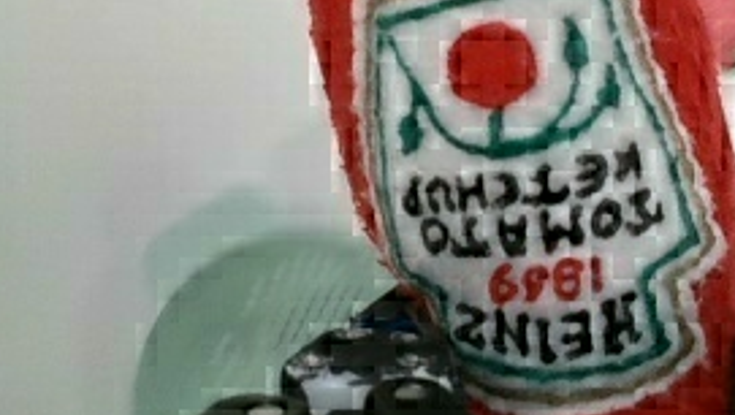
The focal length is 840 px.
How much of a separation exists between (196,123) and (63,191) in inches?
2.89

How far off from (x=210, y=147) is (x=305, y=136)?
0.05 metres

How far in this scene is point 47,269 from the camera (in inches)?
16.91

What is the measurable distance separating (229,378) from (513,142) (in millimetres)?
286

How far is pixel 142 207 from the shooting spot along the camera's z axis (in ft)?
1.41

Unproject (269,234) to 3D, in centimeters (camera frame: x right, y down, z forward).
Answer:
(-5.0, 1.4, 43.3)

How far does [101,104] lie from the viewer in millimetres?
423

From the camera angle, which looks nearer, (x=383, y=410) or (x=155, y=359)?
(x=383, y=410)

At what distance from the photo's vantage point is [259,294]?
43.4 cm

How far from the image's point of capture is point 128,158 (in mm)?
426

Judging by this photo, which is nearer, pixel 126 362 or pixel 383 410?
pixel 383 410

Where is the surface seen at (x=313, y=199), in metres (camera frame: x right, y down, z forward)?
(-0.028, -0.004, 0.433)

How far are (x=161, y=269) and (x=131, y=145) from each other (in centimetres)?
6.5

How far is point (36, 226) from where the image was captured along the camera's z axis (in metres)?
0.43

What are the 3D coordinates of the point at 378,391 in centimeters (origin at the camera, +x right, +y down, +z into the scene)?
(0.1, 2.4, 11.3)

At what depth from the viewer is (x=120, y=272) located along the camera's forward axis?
43.1 cm

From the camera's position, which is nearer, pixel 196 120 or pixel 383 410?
pixel 383 410

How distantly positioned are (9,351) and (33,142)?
106mm

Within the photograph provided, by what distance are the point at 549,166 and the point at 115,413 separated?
1.055 feet

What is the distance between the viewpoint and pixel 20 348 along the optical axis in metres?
0.43

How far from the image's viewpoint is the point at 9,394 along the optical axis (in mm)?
435
